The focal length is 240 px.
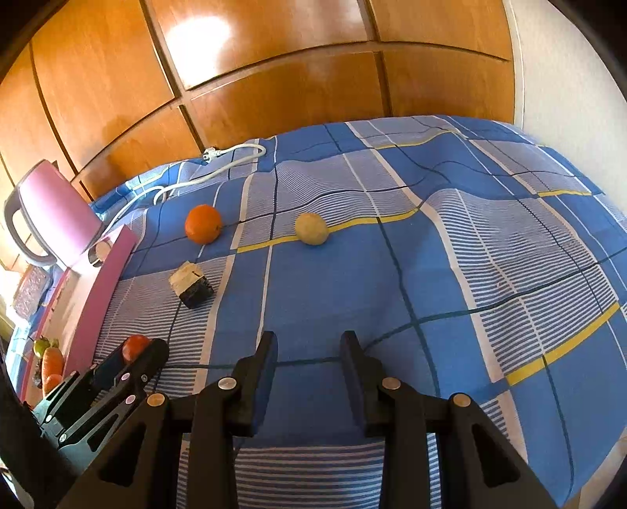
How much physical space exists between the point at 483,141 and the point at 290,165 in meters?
0.30

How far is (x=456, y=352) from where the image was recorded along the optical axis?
0.10 meters

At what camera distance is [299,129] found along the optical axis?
38.3 cm

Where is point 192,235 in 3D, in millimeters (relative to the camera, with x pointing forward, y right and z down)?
(211, -111, -37)

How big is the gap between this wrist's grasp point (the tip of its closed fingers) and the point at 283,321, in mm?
23

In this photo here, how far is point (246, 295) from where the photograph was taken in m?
0.17

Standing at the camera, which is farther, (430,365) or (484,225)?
(484,225)

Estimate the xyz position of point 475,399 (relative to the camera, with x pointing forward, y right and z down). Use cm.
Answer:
(8.2, 7.9, 6.0)

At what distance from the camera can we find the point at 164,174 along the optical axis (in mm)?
414

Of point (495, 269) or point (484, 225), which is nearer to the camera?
point (495, 269)

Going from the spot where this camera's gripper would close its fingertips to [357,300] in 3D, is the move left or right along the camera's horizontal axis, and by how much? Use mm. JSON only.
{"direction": "right", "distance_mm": 28}

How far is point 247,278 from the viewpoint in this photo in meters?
0.18

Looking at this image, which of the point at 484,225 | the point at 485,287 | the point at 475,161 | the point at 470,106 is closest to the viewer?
the point at 485,287

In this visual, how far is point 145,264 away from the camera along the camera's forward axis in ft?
0.77

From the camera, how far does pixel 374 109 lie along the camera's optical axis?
0.38 metres

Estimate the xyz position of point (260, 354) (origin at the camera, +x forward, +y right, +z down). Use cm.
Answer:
(9.5, -2.0, 3.4)

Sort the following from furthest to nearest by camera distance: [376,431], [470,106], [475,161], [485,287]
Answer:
[470,106] → [475,161] → [485,287] → [376,431]

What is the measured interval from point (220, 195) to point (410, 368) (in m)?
0.28

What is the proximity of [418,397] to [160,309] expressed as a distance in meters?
0.20

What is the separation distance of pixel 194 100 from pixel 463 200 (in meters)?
0.48

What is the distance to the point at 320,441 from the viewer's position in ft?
0.29

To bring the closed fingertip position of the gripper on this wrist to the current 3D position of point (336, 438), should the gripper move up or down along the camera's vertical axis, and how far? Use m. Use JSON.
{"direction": "down", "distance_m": 0.038}

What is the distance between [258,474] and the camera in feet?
0.27

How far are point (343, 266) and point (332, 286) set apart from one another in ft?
0.06

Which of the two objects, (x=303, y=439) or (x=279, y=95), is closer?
(x=303, y=439)

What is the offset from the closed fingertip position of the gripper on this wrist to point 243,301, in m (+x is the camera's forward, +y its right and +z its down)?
(0.034, -0.046, -0.017)

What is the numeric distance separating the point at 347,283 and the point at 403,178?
14.8 cm
